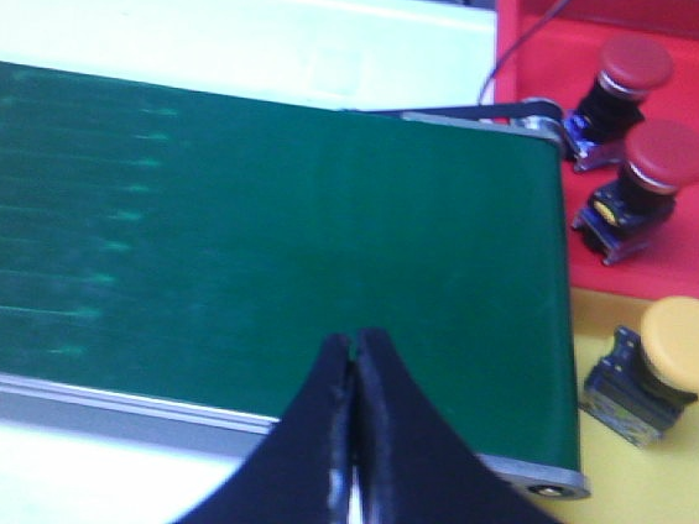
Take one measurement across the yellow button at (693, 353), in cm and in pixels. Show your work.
True span ≈ 3.7 cm
Edges: (693, 298), (693, 391)
Apparent span = 391 − 298 = 93 px
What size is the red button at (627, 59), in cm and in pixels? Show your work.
True span ≈ 3.6 cm
Edges: (602, 51), (671, 74)
Apparent span = √((671 − 602)² + (74 − 51)²) = 73 px
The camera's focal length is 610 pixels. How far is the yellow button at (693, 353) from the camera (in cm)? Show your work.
Distance = focal length × true span ÷ apparent span = 610 × 3.7 ÷ 93 = 24.3 cm
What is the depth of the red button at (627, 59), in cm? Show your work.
Distance = focal length × true span ÷ apparent span = 610 × 3.6 ÷ 73 = 30.1 cm
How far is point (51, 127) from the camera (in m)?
0.279
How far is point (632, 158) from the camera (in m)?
0.287
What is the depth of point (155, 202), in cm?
26.1
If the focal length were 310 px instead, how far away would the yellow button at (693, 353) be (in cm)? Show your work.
Distance = focal length × true span ÷ apparent span = 310 × 3.7 ÷ 93 = 12.3 cm
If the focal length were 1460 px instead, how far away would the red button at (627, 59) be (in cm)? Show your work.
Distance = focal length × true span ÷ apparent span = 1460 × 3.6 ÷ 73 = 72.0 cm
